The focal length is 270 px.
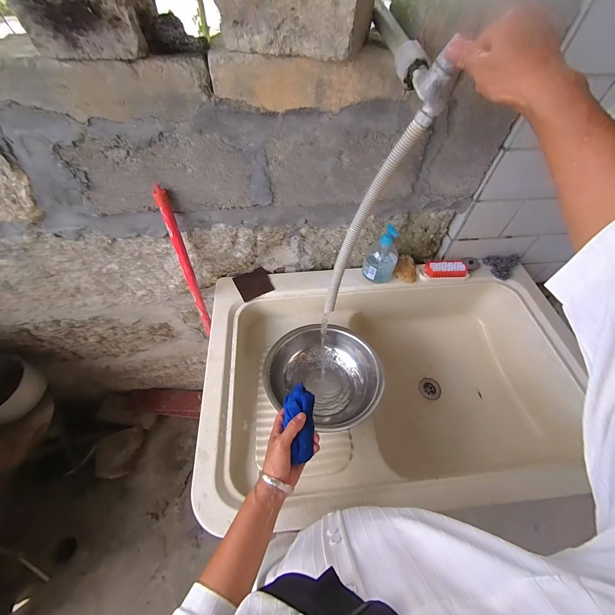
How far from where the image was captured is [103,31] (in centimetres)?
34.8

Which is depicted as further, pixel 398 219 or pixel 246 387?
pixel 398 219

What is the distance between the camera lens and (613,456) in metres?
0.191

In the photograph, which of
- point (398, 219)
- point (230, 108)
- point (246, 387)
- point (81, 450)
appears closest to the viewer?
point (230, 108)

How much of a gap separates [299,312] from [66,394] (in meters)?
1.020

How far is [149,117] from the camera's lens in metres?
0.434

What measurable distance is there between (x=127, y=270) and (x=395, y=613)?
0.777 meters

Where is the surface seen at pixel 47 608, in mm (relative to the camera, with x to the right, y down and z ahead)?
(-883, 1019, 917)

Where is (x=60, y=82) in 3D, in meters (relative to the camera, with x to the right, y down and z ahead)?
(-0.357, -0.325, 0.391)

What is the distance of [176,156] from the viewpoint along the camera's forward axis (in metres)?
0.484

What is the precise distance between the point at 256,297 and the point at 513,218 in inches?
27.80

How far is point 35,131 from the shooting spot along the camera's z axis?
0.424 metres

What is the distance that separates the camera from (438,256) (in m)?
0.807

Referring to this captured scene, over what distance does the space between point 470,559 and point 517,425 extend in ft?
2.205

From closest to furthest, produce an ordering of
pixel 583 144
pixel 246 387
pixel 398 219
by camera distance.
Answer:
pixel 583 144 → pixel 246 387 → pixel 398 219

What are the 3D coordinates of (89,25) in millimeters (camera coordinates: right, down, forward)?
(-276, -356, 341)

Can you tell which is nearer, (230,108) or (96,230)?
(230,108)

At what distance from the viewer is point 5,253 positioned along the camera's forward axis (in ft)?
1.999

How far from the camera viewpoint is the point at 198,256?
2.226 ft

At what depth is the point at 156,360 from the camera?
1.075 meters

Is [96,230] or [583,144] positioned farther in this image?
[96,230]

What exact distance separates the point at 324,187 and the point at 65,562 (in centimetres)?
155.1

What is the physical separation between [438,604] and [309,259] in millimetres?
680
